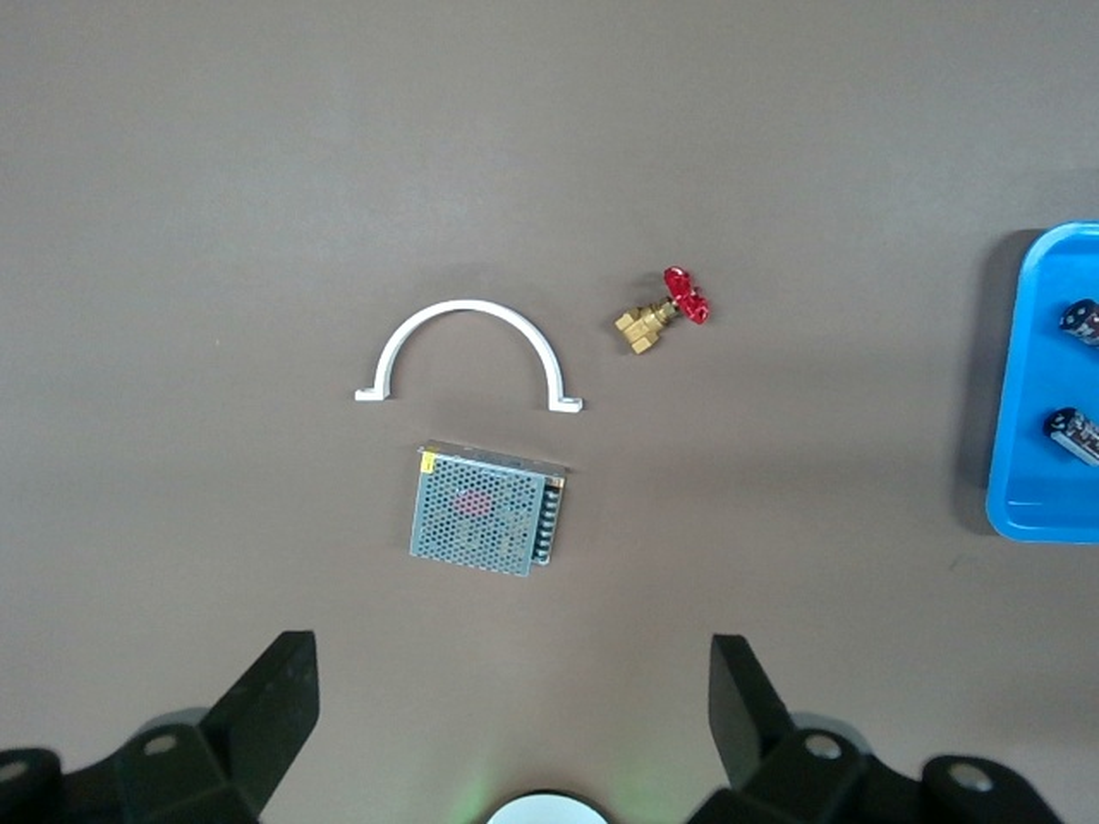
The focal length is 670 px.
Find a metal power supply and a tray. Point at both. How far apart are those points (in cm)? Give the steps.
Metal power supply: pixel (486, 505), depth: about 58.6 cm
Tray: pixel (1043, 490), depth: about 58.1 cm
Offset in the image plane: about 49.0 cm
Depth offset = 58.6 - 58.1 = 0.5 cm
Straight-line distance = sqrt(offset in the image plane^2 + depth offset^2) = sqrt(49.0^2 + 0.5^2) = 49.0 cm
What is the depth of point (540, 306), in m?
0.579
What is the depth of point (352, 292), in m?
0.587
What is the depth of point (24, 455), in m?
0.641
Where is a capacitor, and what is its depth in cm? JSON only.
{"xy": [1067, 428], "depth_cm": 54.9}
